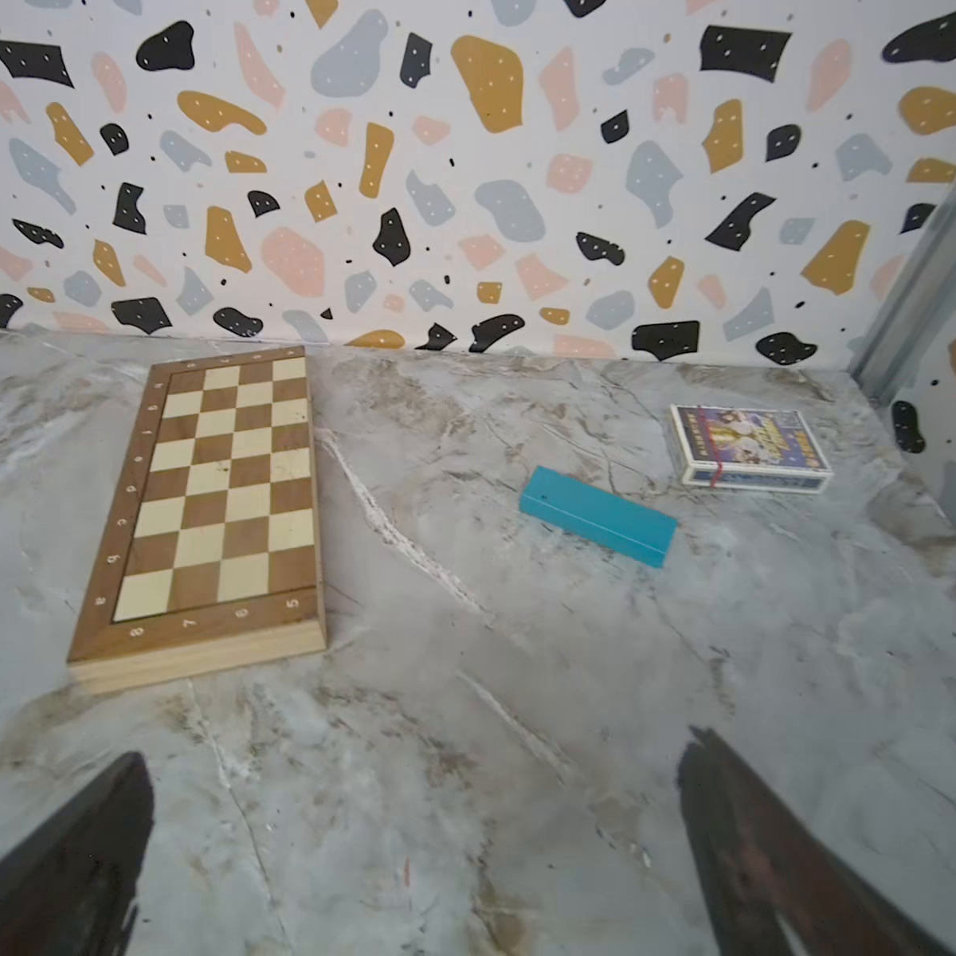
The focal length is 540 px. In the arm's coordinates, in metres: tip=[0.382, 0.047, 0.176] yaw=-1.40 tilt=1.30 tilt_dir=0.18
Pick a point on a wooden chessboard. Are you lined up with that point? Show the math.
Wooden chessboard: at (203, 595)
Where the gripper would land, going straight down: below the image
Error right in the image ≈ -0.116 m
Error up in the image ≈ 0.129 m
Image right, in the arm's axes = (cos(yaw), sin(yaw)) = (cos(-1.40), sin(-1.40)) = (0.170, -0.985)
Image up, in the arm's axes = (-sin(yaw), cos(yaw)) = (0.985, 0.170)
Move = error right * image right + error up * image up = -0.116 * (0.170, -0.985) + 0.129 * (0.985, 0.170) = (0.107, 0.136) m
New position = tip + move = (0.382, 0.047) + (0.107, 0.136) = (0.489, 0.183) m
Distance to move = sqrt(0.107^2 + 0.136^2) = 0.173 m
Lined up (within 0.02 m)? 0.173 >= 0.02, so no
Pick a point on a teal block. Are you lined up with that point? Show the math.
Teal block: at (623, 526)
Where the gripper would land, going straight down: below the image
Error right in the image ≈ 0.116 m
Error up in the image ≈ 0.183 m
Image right, in the arm's axes = (cos(yaw), sin(yaw)) = (cos(-1.40), sin(-1.40)) = (0.170, -0.985)
Image up, in the arm's axes = (-sin(yaw), cos(yaw)) = (0.985, 0.170)
Move = error right * image right + error up * image up = 0.116 * (0.170, -0.985) + 0.183 * (0.985, 0.170) = (0.200, -0.083) m
New position = tip + move = (0.382, 0.047) + (0.200, -0.083) = (0.582, -0.036) m
Distance to move = sqrt(0.200^2 + (-0.083)^2) = 0.217 m
Lined up (within 0.02 m)? 0.217 >= 0.02, so no
